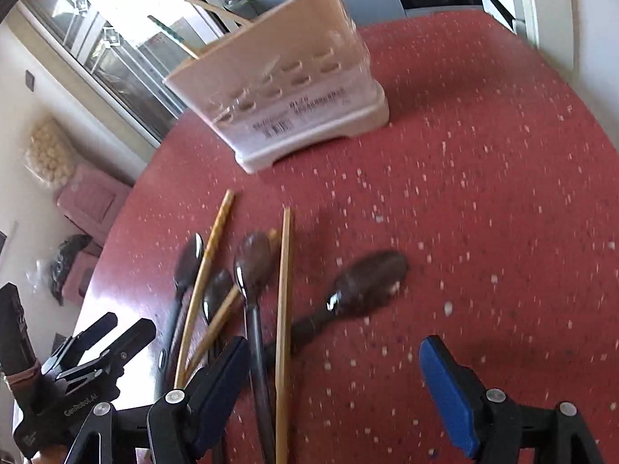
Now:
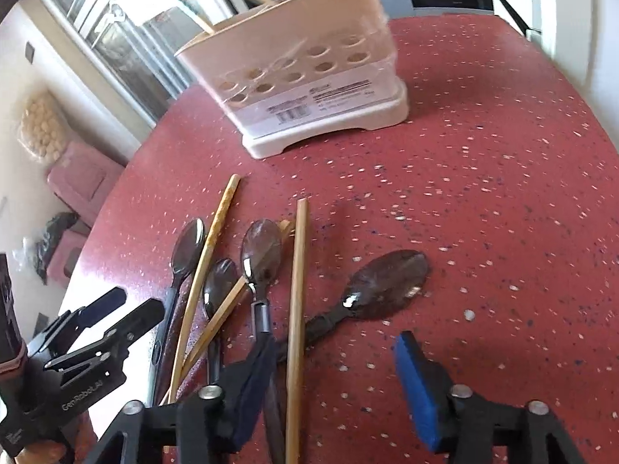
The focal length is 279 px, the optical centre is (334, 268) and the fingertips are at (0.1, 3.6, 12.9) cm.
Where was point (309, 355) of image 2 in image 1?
[296, 356]
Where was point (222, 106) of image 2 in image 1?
[211, 126]
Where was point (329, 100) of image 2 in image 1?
[309, 112]
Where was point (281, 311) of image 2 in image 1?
[271, 315]
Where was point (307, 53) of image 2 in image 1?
[281, 70]
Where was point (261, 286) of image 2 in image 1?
[253, 293]
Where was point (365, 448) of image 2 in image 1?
[349, 443]
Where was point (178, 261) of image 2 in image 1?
[181, 275]
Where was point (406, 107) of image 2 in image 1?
[386, 110]
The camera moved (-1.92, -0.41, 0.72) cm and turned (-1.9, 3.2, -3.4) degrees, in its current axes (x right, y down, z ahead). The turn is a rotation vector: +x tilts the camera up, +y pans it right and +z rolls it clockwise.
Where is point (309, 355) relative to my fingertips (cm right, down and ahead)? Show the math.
Same point in image 1: (296, 356)
Lens distortion: small
With the camera's turn undone = (296, 356) rotated by (1.9, -3.2, 3.4) degrees = (276, 344)
Disparity in x = 276 - 309 = -33 px
Pixels from centre = 276 - 334 = -58 px
Depth = (focal length * move right - pixels from centre * move ahead) / disparity = (279 * (-1.92) - (-58) * 0.72) / (-33) = (-535.68 - (-41.76)) / (-33) = -493.92 / (-33) = 15.0 cm
Right of the camera ~ -1.4 cm
Down from the camera ~ 4.9 cm
From the fingertips = (right, down, depth) - fingertips = (-1.4, 4.9, 15.0) - (0.1, 3.6, 12.9) = (-1.5, 1.3, 2.1) cm
Between the fingers? no
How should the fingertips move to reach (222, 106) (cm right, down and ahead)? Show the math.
Same point in image 1: (211, 126)
Lens distortion: large, but it mostly cancels out here
With the camera's turn undone = (211, 126) rotated by (1.9, -3.2, 3.4) degrees = (199, 102)
Disparity in x = 199 - 222 = -23 px
Pixels from centre = 199 - 334 = -135 px
Depth = (focal length * move right - pixels from centre * move ahead) / disparity = (279 * (-1.92) - (-135) * 0.72) / (-23) = (-535.68 - (-97.2)) / (-23) = -438.48 / (-23) = 19.1 cm
Right of the camera ~ -9.4 cm
Down from the camera ~ -13.7 cm
From the fingertips = (right, down, depth) - fingertips = (-9.4, -13.7, 19.1) - (0.1, 3.6, 12.9) = (-9.5, -17.3, 6.2) cm
Between the fingers? no
